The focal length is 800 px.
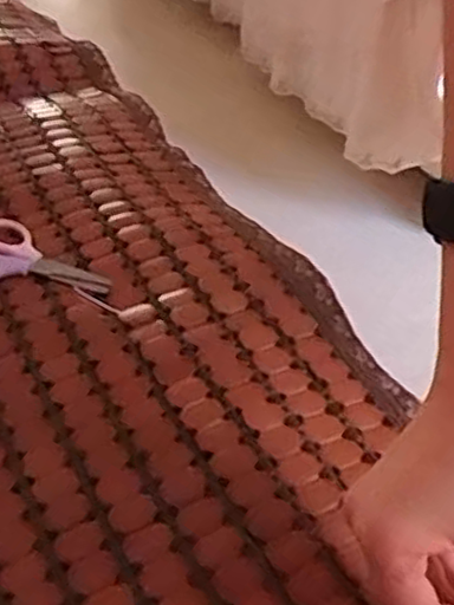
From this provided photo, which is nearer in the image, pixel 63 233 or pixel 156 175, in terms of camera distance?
pixel 63 233

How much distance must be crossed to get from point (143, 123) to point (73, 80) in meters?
0.12

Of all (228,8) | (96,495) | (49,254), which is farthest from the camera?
(228,8)

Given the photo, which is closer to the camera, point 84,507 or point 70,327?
point 84,507

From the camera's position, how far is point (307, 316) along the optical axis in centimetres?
49.9

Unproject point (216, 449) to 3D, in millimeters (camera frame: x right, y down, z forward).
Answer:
(-5, 77, 420)

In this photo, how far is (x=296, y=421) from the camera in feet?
1.44

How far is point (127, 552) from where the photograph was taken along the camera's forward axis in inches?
15.00

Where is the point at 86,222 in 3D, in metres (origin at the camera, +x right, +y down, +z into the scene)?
(-0.100, -0.057, 0.564)

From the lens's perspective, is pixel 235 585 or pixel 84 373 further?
pixel 84 373

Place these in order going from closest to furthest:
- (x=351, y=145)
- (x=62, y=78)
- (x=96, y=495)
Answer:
(x=96, y=495)
(x=62, y=78)
(x=351, y=145)

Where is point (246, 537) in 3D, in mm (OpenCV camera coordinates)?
(9, 112, 384)

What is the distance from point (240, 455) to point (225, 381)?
0.05 metres

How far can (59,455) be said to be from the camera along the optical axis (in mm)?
426

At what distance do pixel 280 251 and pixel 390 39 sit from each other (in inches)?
25.21

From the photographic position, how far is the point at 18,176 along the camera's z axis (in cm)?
61.3

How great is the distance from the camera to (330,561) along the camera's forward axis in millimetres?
377

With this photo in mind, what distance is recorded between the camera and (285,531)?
0.39 m

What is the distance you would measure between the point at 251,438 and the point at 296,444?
0.079 ft

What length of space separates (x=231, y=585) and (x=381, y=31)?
2.948ft

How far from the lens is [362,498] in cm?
31.9

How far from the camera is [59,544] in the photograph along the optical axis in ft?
1.27

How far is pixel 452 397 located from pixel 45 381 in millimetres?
242
